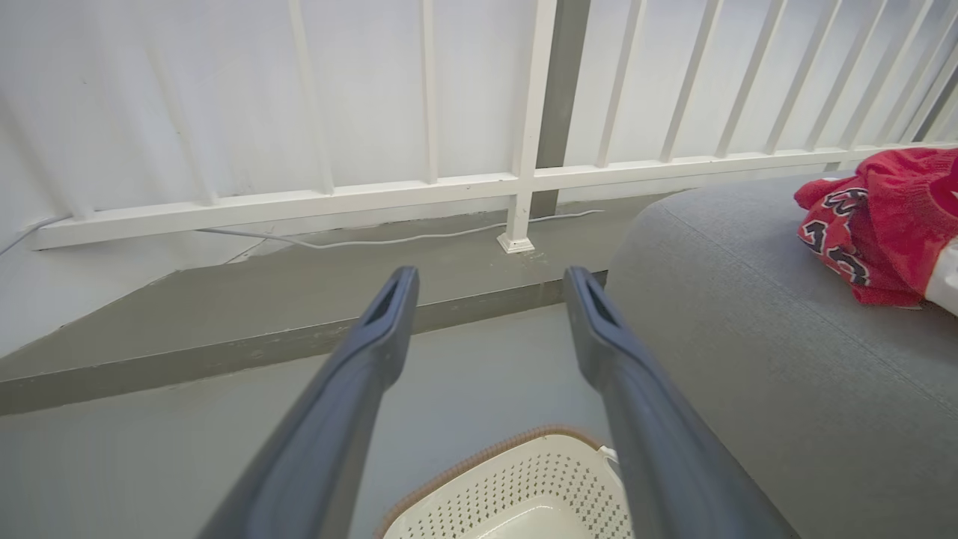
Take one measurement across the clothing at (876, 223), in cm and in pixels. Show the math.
True span ≈ 15.1 cm
Edges: (876, 154), (876, 304)
Span in pixels = 304 - 154 = 150 px
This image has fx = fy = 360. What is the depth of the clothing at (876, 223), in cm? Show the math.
Depth = focal length × true span / span in pixels = 360 × 15.1 / 150 = 36.2 cm
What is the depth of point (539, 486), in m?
0.482
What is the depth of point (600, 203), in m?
1.129
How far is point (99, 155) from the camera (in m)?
0.581
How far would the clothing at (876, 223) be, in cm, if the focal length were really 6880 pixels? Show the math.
Depth = focal length × true span / span in pixels = 6880 × 15.1 / 150 = 692.6 cm
